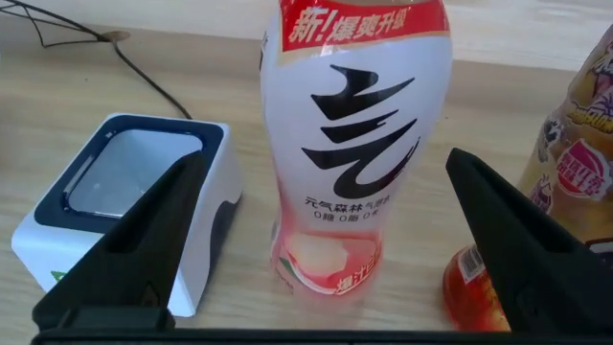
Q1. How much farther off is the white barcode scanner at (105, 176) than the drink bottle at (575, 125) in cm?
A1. 6.1

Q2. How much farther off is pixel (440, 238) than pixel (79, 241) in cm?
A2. 7.9

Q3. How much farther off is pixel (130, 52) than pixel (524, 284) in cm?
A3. 35.2

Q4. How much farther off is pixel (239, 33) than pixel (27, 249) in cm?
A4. 32.8

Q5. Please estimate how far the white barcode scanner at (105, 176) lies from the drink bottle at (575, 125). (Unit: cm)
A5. 21.1

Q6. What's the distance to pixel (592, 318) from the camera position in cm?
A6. 6.1

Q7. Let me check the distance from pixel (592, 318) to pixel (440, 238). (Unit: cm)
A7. 16.8

